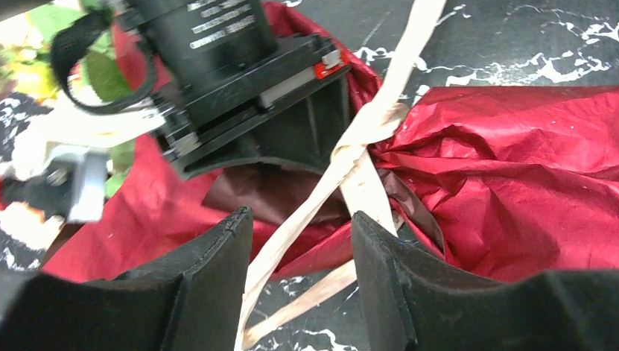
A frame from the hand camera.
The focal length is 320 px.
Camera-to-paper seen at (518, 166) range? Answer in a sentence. The paper seen at (518, 166) lies at roughly 0.143 m from the camera.
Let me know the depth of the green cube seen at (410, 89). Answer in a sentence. This photo doesn't show any green cube.
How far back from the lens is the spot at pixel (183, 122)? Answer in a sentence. In this image, the depth of the spot at pixel (183, 122) is roughly 0.128 m.
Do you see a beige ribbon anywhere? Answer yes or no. yes
